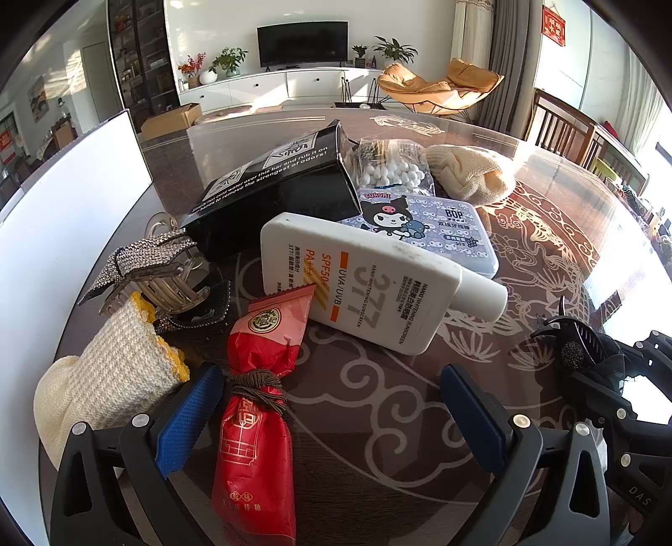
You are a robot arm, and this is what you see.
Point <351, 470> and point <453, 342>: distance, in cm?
7.6 centimeters

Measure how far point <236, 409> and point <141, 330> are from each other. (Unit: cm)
5.3 centimeters

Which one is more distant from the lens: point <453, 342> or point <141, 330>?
point <453, 342>

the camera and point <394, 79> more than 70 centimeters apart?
yes

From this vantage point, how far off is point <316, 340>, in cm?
12.1 centimeters

